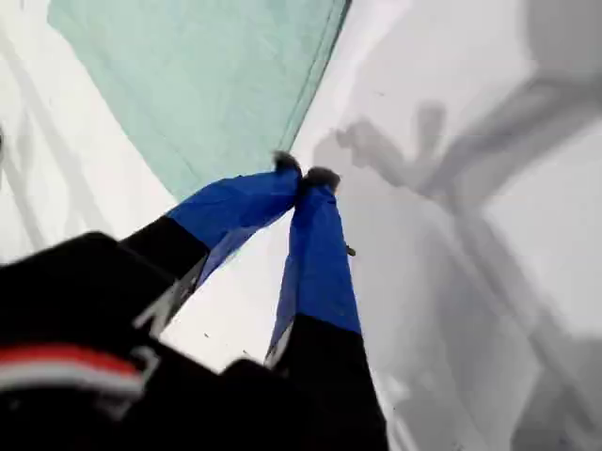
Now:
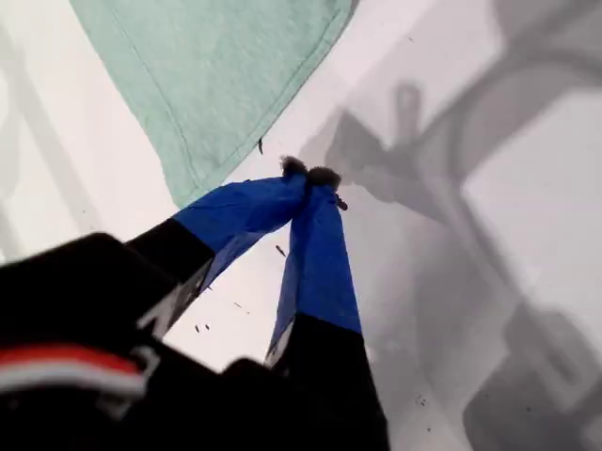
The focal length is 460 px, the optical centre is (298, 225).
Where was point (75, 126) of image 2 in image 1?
[119, 219]
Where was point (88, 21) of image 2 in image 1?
[126, 128]
